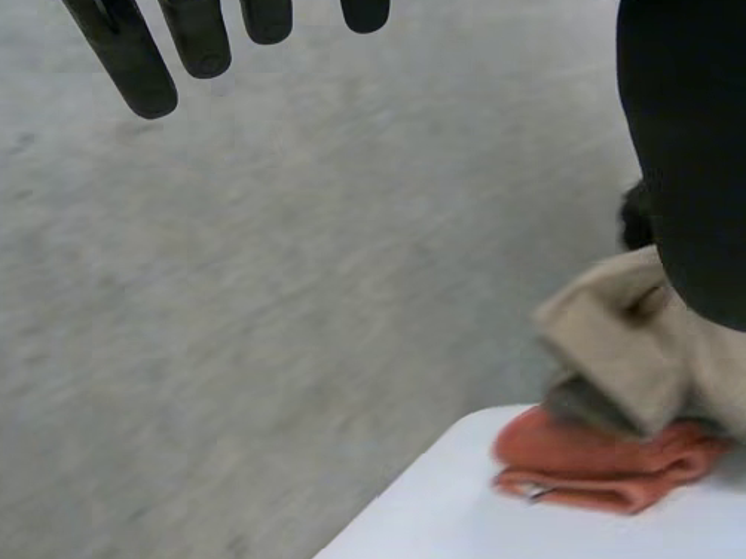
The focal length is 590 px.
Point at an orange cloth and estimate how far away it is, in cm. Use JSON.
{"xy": [602, 455], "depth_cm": 54.5}
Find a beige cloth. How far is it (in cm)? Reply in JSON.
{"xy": [644, 345], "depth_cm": 53.0}
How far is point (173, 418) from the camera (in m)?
0.642
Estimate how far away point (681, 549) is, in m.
0.461
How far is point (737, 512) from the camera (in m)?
0.474
